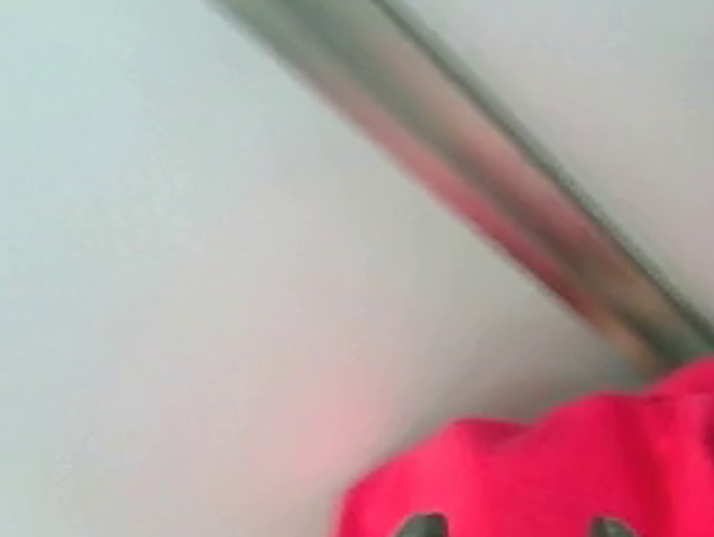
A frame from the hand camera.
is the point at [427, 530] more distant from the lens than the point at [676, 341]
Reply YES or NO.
NO
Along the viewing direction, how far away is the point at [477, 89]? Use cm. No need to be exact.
34 centimetres
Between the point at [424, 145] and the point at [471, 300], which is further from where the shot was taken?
the point at [471, 300]
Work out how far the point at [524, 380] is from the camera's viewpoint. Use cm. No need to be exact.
45 centimetres
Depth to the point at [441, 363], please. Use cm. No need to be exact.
43 centimetres
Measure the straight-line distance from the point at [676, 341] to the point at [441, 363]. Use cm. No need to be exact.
9 centimetres
